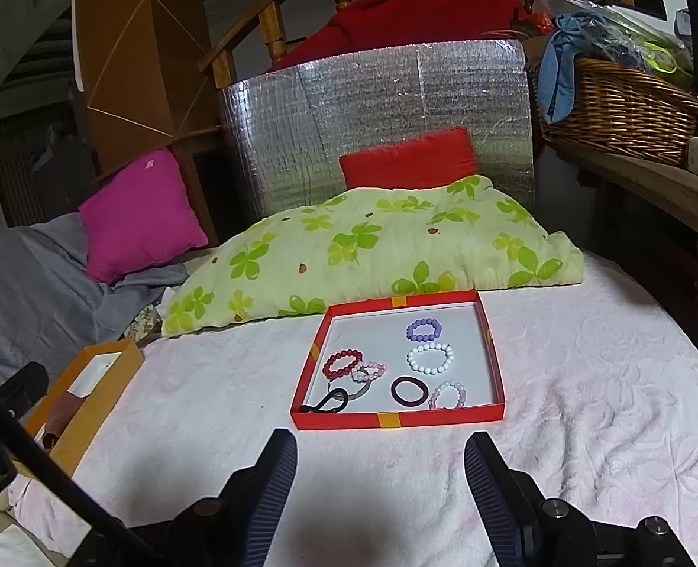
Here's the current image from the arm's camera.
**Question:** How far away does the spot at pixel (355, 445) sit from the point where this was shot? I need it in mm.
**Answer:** Around 403 millimeters

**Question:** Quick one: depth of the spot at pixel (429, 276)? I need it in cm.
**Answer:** Around 65.1 centimeters

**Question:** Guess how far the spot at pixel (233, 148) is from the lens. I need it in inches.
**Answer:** Around 47.9 inches

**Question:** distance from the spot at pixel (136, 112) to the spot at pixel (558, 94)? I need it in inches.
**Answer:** Around 47.5 inches

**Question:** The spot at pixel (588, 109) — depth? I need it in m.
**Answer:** Around 0.598 meters

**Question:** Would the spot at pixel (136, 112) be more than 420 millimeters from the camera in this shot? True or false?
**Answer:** True

